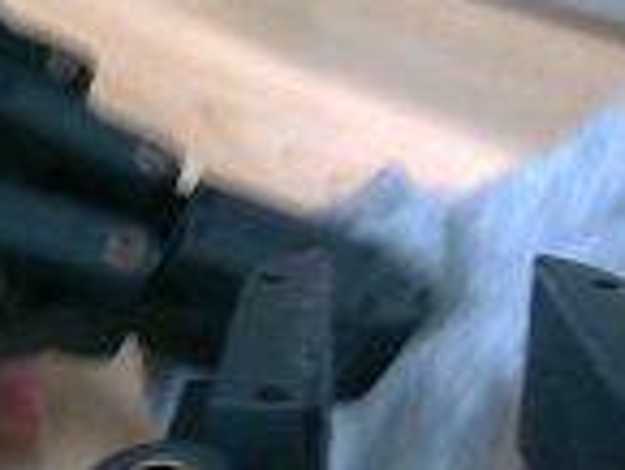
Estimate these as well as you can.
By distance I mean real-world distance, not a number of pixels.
pixel (428, 140) / pixel (312, 166) distance = 0.03 meters
proximity winner pixel (66, 252) vs pixel (351, 157) = Pixel (66, 252)
est. distance pixel (351, 157) to pixel (66, 252) = 0.10 meters
camera-to-pixel (571, 459) distance = 0.08 meters
pixel (312, 166) camera distance = 0.21 meters
distance camera to pixel (260, 183) = 0.21 meters
measured distance pixel (368, 88) to pixel (260, 183) = 0.04 meters
